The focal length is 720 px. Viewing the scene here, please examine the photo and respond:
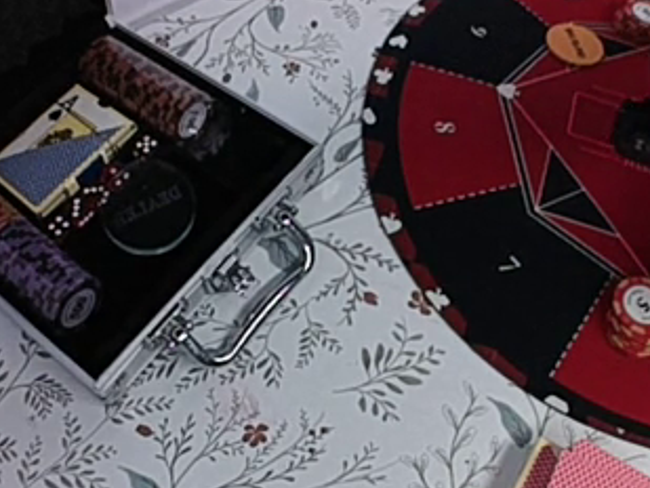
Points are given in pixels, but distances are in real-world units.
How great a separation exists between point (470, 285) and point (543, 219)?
74mm

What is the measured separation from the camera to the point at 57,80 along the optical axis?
0.483 meters

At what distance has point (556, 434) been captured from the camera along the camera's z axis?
1.261ft

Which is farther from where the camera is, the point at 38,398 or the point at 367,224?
the point at 367,224

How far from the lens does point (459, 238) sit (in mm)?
450

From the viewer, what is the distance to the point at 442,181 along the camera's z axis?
473mm

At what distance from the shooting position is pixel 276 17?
559mm

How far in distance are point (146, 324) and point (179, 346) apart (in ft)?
0.104

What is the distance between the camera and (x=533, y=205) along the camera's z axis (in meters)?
0.465

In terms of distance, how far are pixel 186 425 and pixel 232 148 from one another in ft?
0.607

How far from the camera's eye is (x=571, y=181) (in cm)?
47.5

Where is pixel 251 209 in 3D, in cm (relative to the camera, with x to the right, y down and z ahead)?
(-4.4, -2.1, 42.8)

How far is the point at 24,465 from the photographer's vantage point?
1.235 feet

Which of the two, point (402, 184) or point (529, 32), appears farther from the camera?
point (529, 32)

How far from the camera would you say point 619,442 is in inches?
15.02

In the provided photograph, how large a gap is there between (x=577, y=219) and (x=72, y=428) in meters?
0.345

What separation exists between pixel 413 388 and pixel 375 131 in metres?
0.188

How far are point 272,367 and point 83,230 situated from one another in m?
0.148

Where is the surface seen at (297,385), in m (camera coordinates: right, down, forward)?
(-0.016, 0.080, 0.403)

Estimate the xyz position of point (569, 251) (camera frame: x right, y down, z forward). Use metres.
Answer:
(0.157, 0.004, 0.446)

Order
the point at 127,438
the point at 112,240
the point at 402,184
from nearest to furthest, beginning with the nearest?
the point at 127,438, the point at 112,240, the point at 402,184

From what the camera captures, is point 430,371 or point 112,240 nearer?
point 430,371

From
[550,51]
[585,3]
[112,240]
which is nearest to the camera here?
[112,240]
